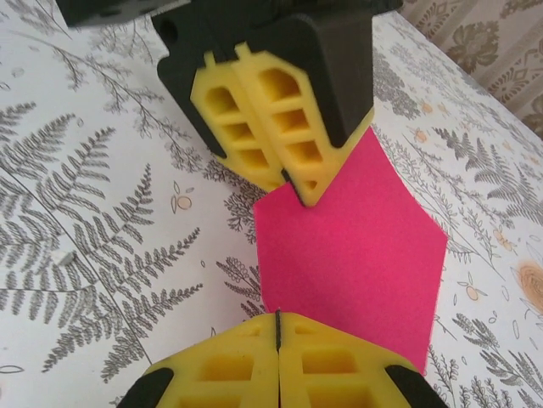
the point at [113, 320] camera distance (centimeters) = 12.6
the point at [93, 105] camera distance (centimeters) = 17.8
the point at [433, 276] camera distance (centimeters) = 17.0
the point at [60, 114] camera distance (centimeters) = 16.7
